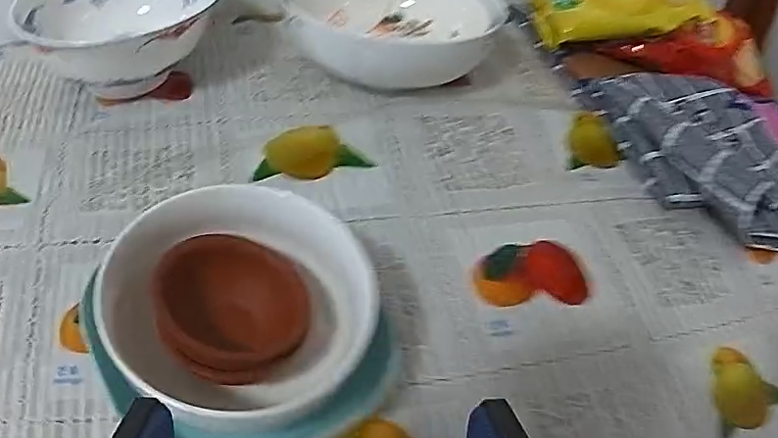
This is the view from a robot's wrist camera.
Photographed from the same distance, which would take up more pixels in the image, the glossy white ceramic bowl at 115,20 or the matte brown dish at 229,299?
the glossy white ceramic bowl
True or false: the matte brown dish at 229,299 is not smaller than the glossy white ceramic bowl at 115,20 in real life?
false
